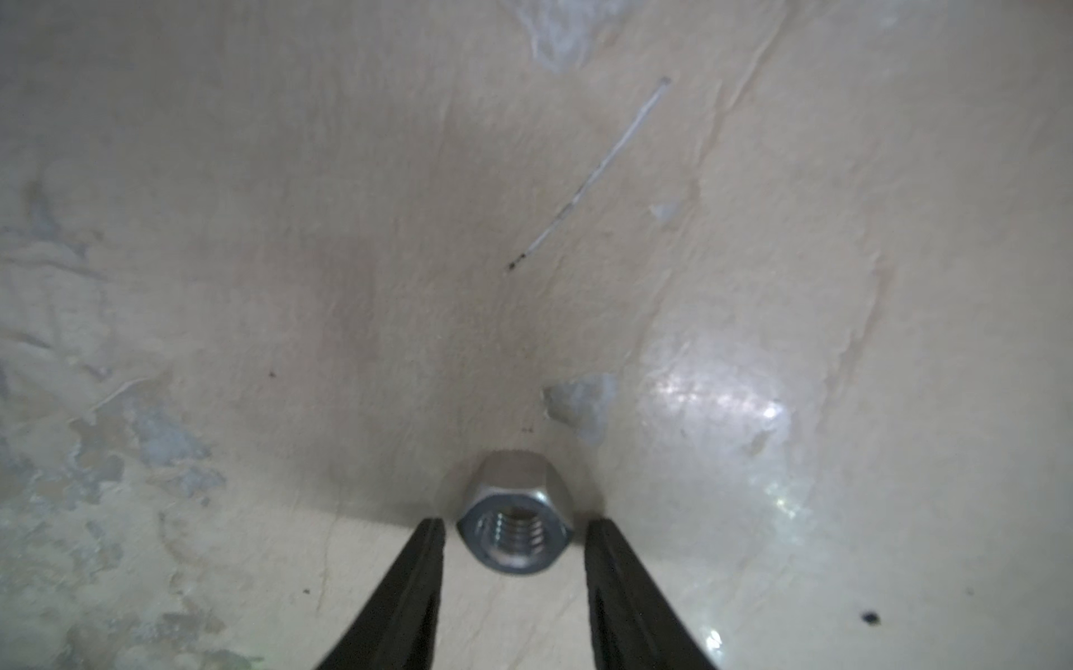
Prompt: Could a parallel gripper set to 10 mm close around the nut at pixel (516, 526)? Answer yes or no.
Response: no

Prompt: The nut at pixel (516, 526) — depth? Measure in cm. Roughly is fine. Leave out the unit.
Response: 9

